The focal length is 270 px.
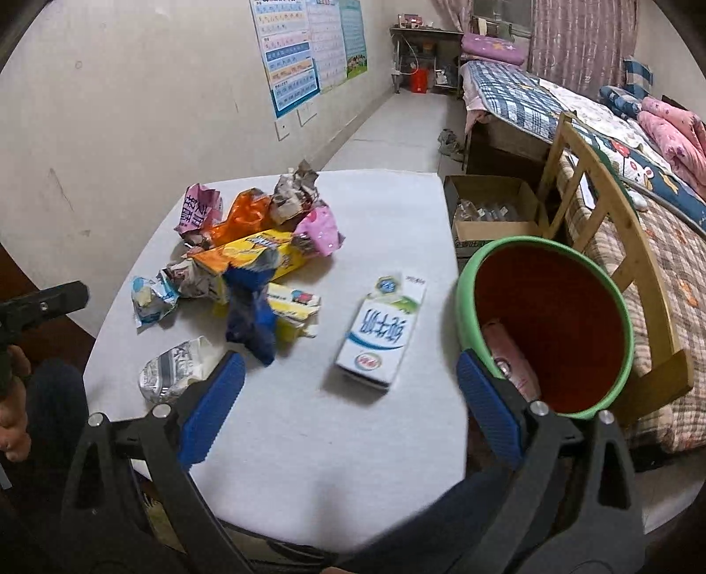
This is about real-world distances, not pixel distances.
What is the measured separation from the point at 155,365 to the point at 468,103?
3.900 ft

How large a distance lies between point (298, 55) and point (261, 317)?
120.4 cm

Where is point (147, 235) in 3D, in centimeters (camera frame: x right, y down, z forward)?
(-52.9, -11.1, 55.6)

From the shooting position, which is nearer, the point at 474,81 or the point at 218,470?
the point at 218,470

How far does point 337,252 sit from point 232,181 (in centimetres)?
32.4

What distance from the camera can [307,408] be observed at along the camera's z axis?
233mm

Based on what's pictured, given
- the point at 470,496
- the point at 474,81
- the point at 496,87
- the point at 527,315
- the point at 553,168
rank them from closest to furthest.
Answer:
the point at 470,496, the point at 527,315, the point at 553,168, the point at 496,87, the point at 474,81

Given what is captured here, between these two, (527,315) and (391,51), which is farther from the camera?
(391,51)

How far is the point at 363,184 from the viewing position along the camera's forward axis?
43.5cm

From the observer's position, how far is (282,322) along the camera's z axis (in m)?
0.247

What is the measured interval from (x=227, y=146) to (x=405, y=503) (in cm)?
95.0

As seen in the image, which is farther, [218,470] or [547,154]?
[547,154]

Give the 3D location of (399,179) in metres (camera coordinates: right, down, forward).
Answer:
(0.083, -0.168, 0.437)

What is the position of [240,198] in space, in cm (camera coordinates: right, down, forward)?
(-15.0, -10.8, 34.0)

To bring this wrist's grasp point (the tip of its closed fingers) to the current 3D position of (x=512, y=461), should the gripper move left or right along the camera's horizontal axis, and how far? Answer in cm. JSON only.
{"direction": "right", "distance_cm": 4.5}

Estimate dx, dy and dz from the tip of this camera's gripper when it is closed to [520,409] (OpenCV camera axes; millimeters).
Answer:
(51, 4, -65)

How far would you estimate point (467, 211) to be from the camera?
0.761m

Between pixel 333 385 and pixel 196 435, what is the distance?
19.3cm

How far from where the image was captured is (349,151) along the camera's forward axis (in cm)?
143.5

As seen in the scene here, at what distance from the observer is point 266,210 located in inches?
13.60

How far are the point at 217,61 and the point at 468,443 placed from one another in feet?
3.348

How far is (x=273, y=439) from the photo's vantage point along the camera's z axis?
0.707ft

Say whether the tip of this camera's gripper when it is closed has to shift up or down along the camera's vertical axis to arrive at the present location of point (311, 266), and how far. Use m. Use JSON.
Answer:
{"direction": "up", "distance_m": 0.050}

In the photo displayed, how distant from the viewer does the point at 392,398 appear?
23.2cm

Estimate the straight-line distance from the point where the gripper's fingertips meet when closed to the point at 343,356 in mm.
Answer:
101

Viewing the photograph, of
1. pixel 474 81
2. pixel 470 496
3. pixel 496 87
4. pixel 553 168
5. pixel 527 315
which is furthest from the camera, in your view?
pixel 474 81

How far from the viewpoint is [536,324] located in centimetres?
35.7
